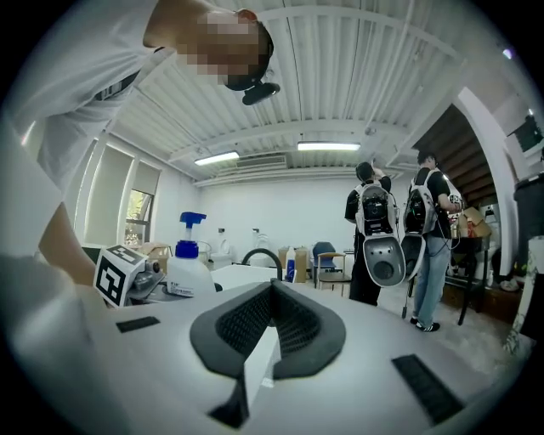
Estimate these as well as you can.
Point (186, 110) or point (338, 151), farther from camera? Point (338, 151)
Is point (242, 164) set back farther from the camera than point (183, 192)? No
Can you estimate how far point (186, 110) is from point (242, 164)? About 171 cm
